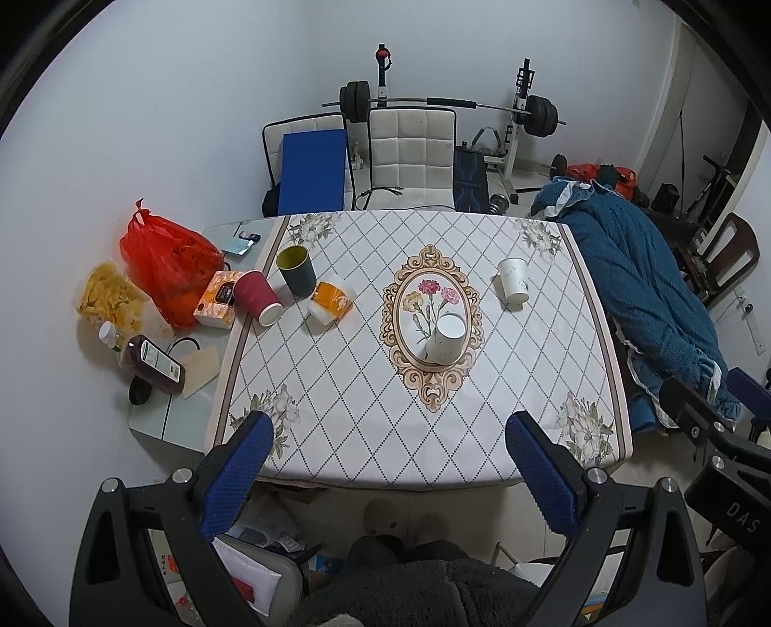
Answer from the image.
Q: Getting the orange-and-white cup near 333,297 to the red plastic bag near 172,262 means moving it which way on screen, right or left? Return JSON.
A: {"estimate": "left"}
Q: Where the blue cloth near 630,262 is the reference, is the orange tissue box near 215,310 right or left of it in the photo? Return JSON.
A: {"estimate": "left"}
Q: If the orange tissue box near 215,310 were pushed to the blue cloth near 630,262, would it move closer to the viewer or farther from the viewer? Return JSON.
A: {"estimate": "farther"}
Q: Horizontal direction for moving the dark bottle near 140,356 to the blue cloth near 630,262? (left/right)
Return JSON.
A: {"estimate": "right"}
Q: If the robot picked up the blue cloth near 630,262 and carried it to the red plastic bag near 172,262, would that object end up farther from the camera or closer to it than where it started? Return JSON.
A: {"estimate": "closer"}
Q: Which way, closer to the camera or farther from it, must the orange-and-white cup near 333,297 be carried to arrive at the blue cloth near 630,262? Return JSON.
A: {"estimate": "farther"}
Q: Along the camera's depth axis, is the dark bottle near 140,356 farther or closer than the blue cloth near 630,262? Return JSON.
A: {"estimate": "closer"}
